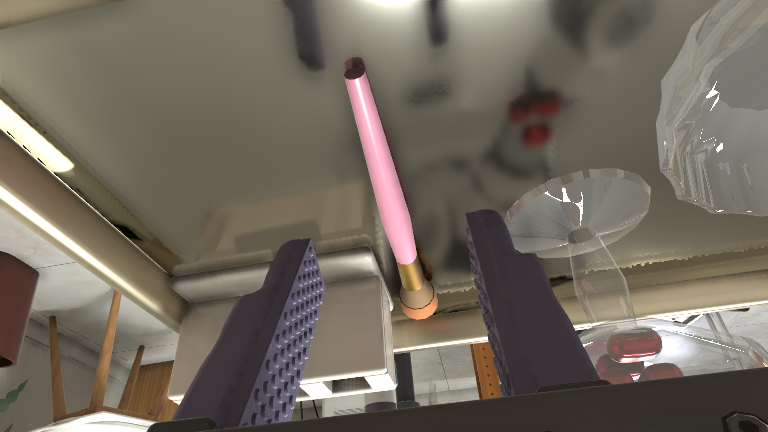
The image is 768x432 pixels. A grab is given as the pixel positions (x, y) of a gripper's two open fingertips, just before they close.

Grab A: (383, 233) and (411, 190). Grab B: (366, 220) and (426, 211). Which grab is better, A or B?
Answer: B

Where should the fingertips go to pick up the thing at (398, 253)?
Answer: [[359, 220], [434, 206]]

